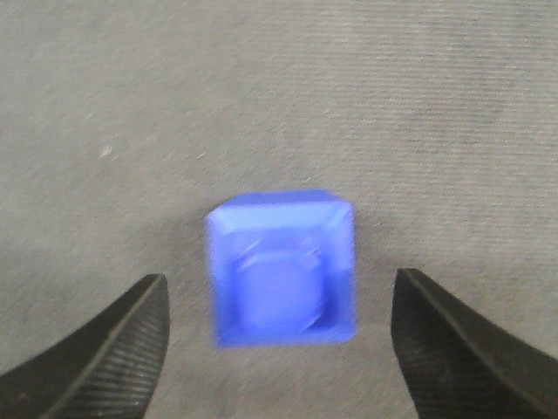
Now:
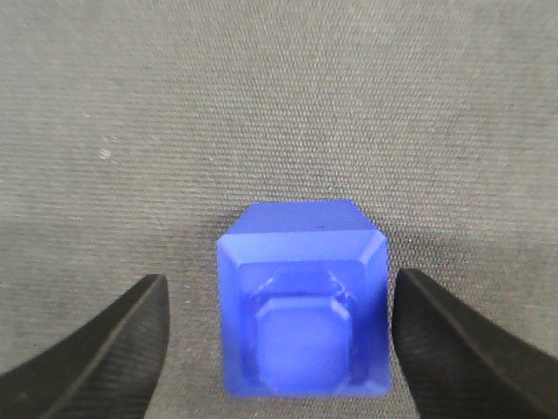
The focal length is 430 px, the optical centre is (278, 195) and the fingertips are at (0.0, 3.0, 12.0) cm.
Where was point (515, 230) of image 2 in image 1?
[468, 213]
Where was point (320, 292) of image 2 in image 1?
[297, 251]
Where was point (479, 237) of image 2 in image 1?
[437, 221]
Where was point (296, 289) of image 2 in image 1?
[277, 249]
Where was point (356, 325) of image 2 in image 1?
[326, 278]
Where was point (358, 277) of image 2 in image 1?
[329, 237]
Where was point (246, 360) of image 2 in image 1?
[233, 313]
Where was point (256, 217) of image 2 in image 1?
[243, 198]
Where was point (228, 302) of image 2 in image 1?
[220, 263]
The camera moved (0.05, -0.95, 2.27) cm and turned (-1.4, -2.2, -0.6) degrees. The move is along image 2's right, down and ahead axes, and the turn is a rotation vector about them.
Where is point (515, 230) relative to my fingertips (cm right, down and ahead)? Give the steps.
In image 1: (468, 213)
Lens distortion: small
Corrected for the turn = (468, 213) rotated by (1.4, 2.2, 0.6) degrees = (488, 205)
Shift in x = 488 - 515 = -27 px
Pixels from centre = 488 - 278 = 210 px
Depth = (focal length * move right - pixels from centre * move ahead) / shift = (430 * 0.05 - 210 * 2.27) / (-27) = (21.5 - 476.7) / (-27) = -455.2 / (-27) = 16.9 cm
Right of the camera = (x - centre x) * depth / focal length = (515 - 278) * 16.9 / 430 = 9.3 cm
Down from the camera = (y - centre y) * depth / focal length = (230 - 195) * 16.9 / 430 = 1.4 cm
From the fingertips = (right, down, depth) - fingertips = (9.3, 1.4, 16.9) - (0.0, 3.0, 12.0) = (9.3, -1.6, 4.9) cm
Would closing now pinch that exact spot? no
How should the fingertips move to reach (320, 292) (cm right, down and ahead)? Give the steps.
In image 1: (297, 251)
Lens distortion: small
Corrected for the turn = (297, 251) rotated by (1.4, 2.2, 0.6) degrees = (313, 241)
Shift in y = 241 - 292 = -51 px
Pixels from centre = 241 - 195 = 46 px
Depth = (focal length * move down - pixels from centre * move ahead) / shift = (430 * (-0.95) - 46 * 2.27) / (-51) = (-408.5 - 104.42) / (-51) = -512.92 / (-51) = 10.1 cm
Right of the camera = (x - centre x) * depth / focal length = (320 - 278) * 10.1 / 430 = 1.0 cm
Down from the camera = (y - centre y) * depth / focal length = (292 - 195) * 10.1 / 430 = 2.3 cm
From the fingertips = (right, down, depth) - fingertips = (1.0, 2.3, 10.1) - (0.0, 3.0, 12.0) = (1.0, -0.7, -1.9) cm
Would closing now pinch that exact spot? maybe
